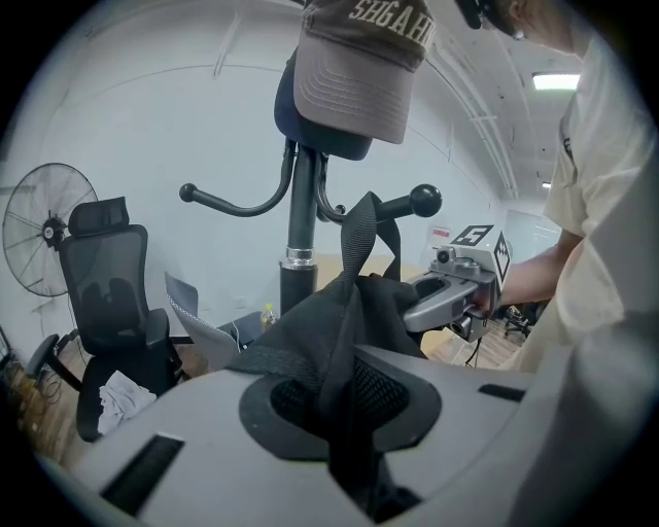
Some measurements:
nearer of the spot at (408, 177) and the spot at (199, 338): The spot at (199, 338)
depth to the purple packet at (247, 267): No purple packet visible
the knobbed hook at (424, 199) distance to camera: 8 centimeters
